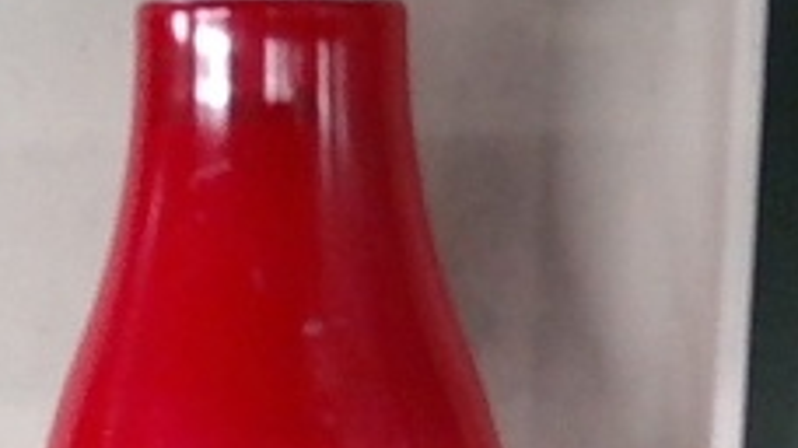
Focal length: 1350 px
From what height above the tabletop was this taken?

The camera is at 16.4 cm.

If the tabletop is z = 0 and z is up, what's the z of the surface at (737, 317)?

Its height is 0.0 cm.

